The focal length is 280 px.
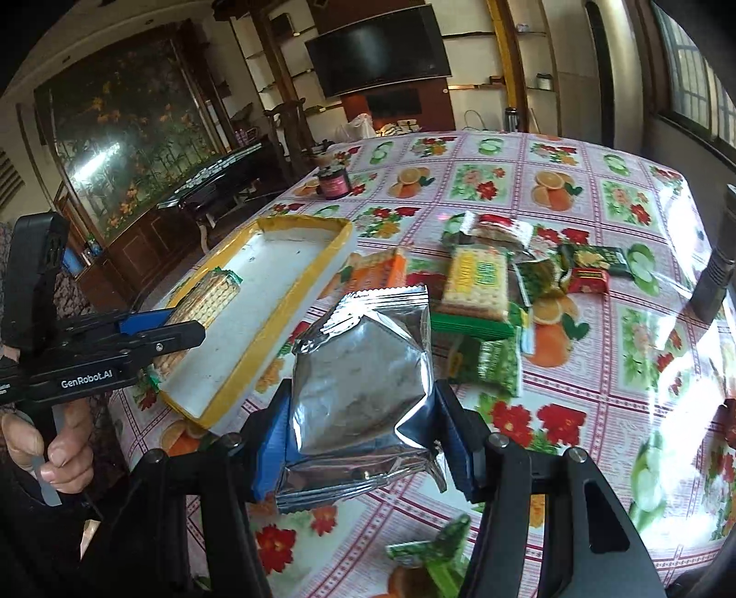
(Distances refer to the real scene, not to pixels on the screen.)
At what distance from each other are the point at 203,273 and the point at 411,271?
0.938 ft

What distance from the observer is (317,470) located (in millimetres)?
86

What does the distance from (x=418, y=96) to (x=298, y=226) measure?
230.2 centimetres

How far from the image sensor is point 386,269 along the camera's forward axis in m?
0.265

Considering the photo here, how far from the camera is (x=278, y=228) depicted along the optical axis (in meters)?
0.415

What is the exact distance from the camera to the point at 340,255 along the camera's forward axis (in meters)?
0.328

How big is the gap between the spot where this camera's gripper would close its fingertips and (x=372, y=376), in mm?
28

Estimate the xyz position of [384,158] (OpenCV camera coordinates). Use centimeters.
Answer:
(4.1, -32.0, 53.6)

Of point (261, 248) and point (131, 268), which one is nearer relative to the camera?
point (261, 248)

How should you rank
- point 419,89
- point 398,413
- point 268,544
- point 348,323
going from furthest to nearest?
1. point 419,89
2. point 268,544
3. point 348,323
4. point 398,413

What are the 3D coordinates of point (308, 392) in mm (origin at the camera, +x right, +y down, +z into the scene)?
(-21, 30, 102)

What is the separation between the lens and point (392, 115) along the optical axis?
2.119 m

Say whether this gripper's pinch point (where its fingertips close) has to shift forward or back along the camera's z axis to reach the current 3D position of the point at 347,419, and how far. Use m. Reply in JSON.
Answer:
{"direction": "back", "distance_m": 0.035}

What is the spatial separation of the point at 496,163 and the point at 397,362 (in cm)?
43.2

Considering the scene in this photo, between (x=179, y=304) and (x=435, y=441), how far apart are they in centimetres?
20.7

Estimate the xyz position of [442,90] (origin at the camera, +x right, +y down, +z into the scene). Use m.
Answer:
(0.629, -1.790, 1.723)

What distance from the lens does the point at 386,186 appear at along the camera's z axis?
0.474 meters

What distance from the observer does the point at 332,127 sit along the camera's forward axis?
8.078 ft

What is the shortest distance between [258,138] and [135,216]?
68.05 inches

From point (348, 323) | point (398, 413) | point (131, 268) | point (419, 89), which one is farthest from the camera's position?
point (131, 268)

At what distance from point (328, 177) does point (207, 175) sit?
1684 mm

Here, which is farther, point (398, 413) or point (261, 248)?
point (261, 248)

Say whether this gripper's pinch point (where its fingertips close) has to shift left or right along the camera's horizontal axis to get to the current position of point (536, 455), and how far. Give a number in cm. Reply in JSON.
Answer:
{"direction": "right", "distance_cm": 5.0}

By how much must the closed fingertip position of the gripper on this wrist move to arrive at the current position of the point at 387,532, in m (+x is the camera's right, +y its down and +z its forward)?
(0.013, 0.102, 0.008)

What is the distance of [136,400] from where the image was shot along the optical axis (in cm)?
26.1

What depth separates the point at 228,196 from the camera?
1599 mm

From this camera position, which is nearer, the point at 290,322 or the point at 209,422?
the point at 209,422
